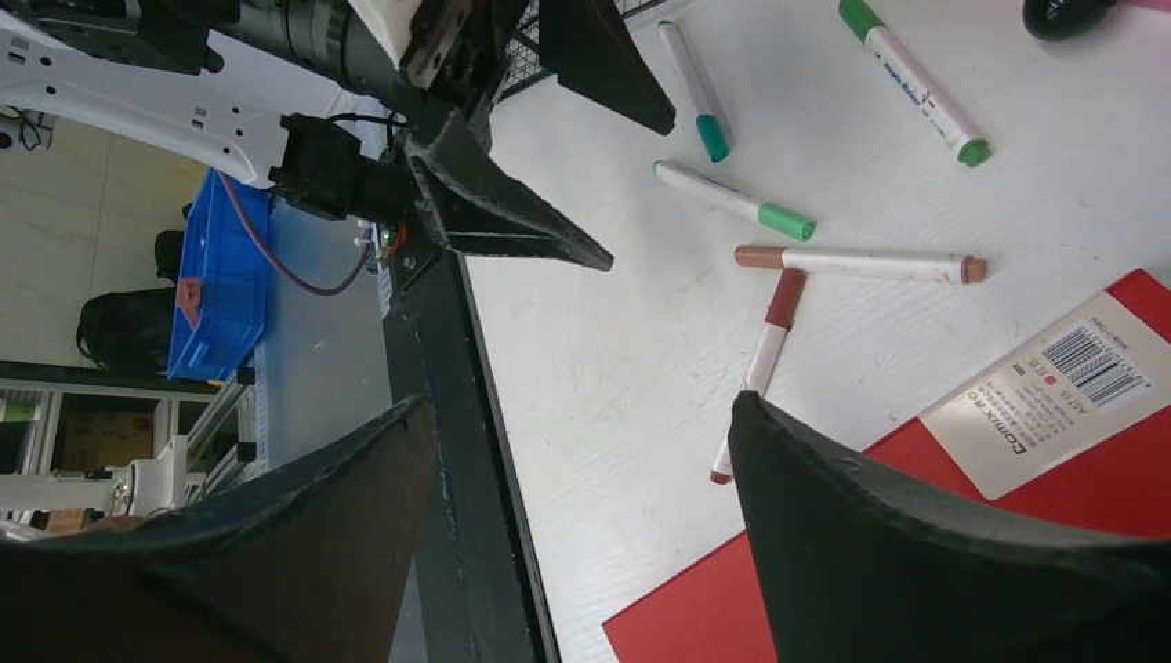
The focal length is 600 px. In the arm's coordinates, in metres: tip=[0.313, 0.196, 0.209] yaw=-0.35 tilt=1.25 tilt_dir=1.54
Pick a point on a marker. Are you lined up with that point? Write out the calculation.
Marker: pixel (782, 220)
Going straight down, the gripper lands at: (859, 443)
Offset right in the picture ≈ -0.025 m
Offset up in the picture ≈ 0.121 m
Picture right, in the arm's axes = (cos(yaw), sin(yaw)) = (cos(-0.35), sin(-0.35)) = (0.939, -0.343)
Picture up, in the arm's axes = (-sin(yaw), cos(yaw)) = (0.343, 0.939)
Move = offset right × picture right + offset up × picture up = -0.025 × (0.939, -0.343) + 0.121 × (0.343, 0.939) = (0.018, 0.122) m
Target = tip + move = (0.313, 0.196) + (0.018, 0.122) = (0.331, 0.318) m
Distance to move = √(0.018² + 0.122²) = 0.123 m
Lined up (within 0.02 m)? 0.123 ≥ 0.02, so no
